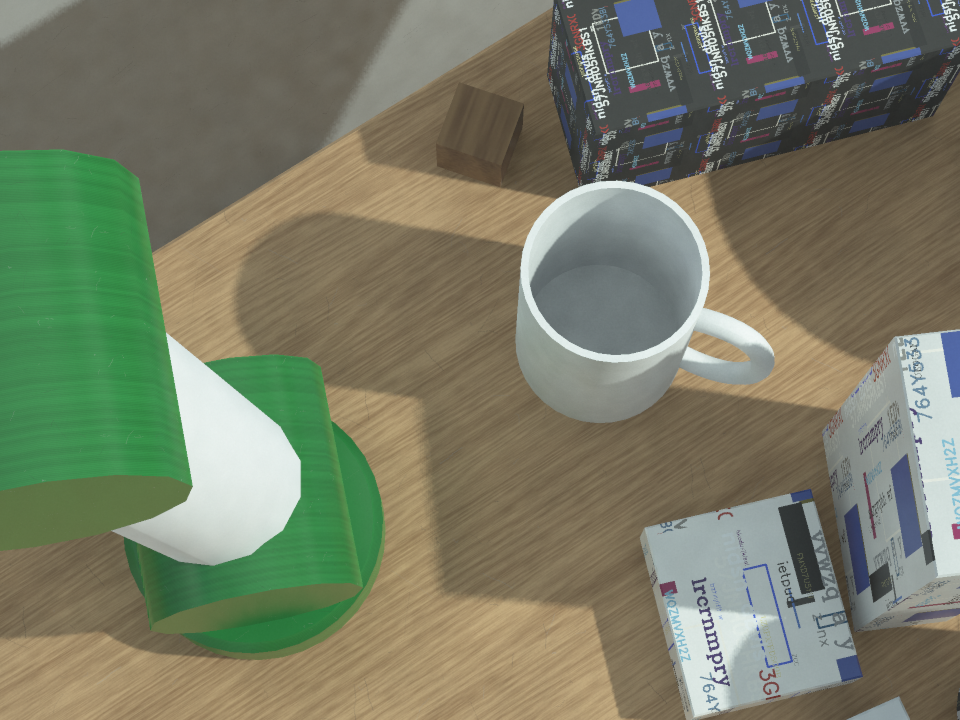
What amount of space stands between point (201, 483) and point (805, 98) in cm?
35.2

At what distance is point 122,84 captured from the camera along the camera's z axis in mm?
1578

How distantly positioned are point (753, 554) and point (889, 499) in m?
0.096

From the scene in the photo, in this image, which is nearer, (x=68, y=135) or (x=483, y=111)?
(x=483, y=111)

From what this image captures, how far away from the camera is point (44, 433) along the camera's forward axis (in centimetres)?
54.5

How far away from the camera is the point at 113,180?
58.4 centimetres

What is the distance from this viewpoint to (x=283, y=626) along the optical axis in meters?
0.888

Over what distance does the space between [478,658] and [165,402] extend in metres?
0.371

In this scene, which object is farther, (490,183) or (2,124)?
(2,124)

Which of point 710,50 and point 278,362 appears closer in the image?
point 278,362

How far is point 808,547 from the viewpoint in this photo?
90.2 cm

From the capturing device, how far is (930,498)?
0.765m

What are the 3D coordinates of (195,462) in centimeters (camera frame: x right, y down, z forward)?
(-9.0, 3.3, 67.2)

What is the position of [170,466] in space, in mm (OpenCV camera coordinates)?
(-83, 29, 569)

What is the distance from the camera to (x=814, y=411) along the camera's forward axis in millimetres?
946

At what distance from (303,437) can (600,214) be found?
16.4 cm

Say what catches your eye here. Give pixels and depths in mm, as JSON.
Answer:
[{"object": "mug", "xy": [620, 302], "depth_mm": 954}]

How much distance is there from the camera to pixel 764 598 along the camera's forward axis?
0.897m
